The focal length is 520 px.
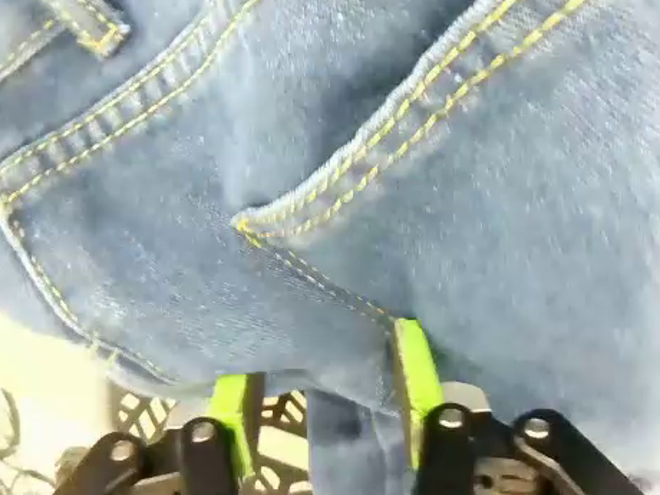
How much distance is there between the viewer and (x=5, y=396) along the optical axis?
2.138 feet

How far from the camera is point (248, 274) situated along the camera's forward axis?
13.2 cm

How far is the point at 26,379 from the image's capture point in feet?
1.370

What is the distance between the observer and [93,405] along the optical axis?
0.407 metres

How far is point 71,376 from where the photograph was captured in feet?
1.313

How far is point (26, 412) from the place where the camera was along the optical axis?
0.659m
